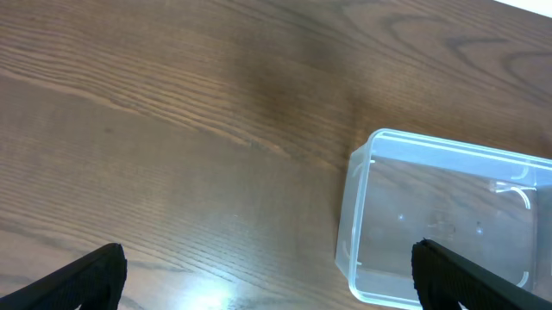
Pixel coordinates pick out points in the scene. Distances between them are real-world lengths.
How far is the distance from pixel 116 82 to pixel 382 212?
41.9 cm

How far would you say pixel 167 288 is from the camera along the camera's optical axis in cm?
35.9

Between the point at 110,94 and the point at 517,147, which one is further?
the point at 517,147

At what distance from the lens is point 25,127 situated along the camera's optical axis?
373 millimetres

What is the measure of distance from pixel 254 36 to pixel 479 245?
449 millimetres

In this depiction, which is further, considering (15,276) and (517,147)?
(517,147)

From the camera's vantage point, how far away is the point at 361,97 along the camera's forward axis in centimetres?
41.9

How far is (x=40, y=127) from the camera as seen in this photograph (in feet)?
1.230

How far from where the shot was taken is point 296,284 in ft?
1.221

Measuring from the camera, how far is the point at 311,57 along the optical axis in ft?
1.386

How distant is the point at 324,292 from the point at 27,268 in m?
0.381

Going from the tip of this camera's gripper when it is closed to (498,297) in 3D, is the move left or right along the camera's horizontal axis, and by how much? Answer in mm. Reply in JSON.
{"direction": "right", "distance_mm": 49}

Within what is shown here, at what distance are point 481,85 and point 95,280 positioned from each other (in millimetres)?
539

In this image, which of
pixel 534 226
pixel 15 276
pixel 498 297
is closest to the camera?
pixel 498 297

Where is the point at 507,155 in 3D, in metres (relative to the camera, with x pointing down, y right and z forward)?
(0.000, 0.277, 0.334)

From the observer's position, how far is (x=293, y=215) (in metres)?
0.385

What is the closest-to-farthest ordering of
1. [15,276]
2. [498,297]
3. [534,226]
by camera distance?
[498,297] → [15,276] → [534,226]

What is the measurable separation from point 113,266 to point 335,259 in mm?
334

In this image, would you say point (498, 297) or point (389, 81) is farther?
point (389, 81)

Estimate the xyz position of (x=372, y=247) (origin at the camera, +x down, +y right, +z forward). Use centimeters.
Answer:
(12.8, 13.1, 38.7)

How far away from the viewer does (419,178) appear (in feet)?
1.334

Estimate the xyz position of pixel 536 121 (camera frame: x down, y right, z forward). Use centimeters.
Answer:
(-5.3, 40.8, 43.6)

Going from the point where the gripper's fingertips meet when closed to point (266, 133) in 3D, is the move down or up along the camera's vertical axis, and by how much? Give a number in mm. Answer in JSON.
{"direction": "up", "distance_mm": 64}

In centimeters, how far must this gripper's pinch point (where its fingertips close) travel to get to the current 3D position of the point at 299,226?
29.7

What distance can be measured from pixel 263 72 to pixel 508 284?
387 mm

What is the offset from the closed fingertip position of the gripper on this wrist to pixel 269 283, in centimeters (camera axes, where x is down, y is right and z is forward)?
(13.7, -1.0, 27.4)

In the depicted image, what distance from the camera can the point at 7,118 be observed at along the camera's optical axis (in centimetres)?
37.3
